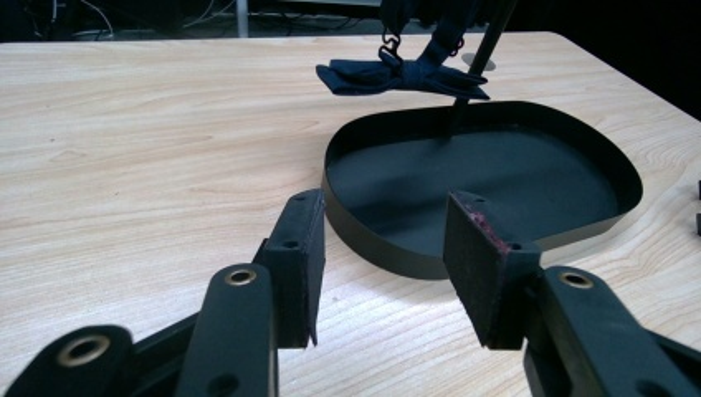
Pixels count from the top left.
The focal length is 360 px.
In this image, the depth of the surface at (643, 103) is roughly 50.0 centimeters.
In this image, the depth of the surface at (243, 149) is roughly 30.2 centimeters.
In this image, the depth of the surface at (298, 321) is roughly 7.7 centimeters.
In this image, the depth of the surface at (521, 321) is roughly 7.5 centimeters.
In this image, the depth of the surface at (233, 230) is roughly 24.7 centimeters.
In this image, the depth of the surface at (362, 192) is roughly 28.9 centimeters.
